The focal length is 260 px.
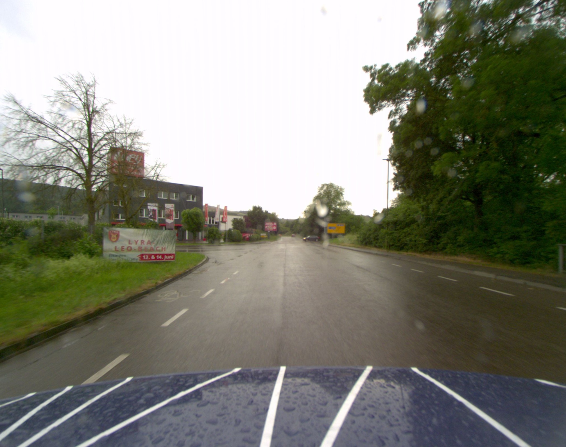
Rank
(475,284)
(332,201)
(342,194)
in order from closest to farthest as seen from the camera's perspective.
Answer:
(475,284)
(332,201)
(342,194)

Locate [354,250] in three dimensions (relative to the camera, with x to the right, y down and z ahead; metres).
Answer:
(7.28, 2.77, 25.74)

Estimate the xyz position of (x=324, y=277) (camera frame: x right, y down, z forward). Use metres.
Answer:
(1.62, 2.10, 9.80)

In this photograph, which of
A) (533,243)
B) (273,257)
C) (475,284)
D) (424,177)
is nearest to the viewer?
(475,284)

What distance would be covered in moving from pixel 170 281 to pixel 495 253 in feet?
46.1

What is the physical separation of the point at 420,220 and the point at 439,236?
2140 mm

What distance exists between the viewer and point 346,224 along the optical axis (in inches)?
2340

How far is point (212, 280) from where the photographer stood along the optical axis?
963 cm

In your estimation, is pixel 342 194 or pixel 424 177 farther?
pixel 342 194

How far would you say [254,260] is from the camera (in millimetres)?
17035

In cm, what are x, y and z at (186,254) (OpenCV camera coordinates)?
(-820, 266, 2159)

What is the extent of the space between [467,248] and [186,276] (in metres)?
15.1

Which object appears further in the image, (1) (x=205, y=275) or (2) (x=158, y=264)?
(2) (x=158, y=264)

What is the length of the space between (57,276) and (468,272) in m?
14.3

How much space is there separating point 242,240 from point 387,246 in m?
33.9

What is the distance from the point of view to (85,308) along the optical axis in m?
5.30

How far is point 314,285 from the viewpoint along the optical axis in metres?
8.23

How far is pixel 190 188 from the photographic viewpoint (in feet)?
186

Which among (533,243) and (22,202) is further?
(22,202)

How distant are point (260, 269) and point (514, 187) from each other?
41.6 ft

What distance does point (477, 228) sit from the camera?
14.2 metres

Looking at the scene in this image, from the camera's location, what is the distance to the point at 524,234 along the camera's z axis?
10.7m

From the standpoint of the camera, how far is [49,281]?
7539mm
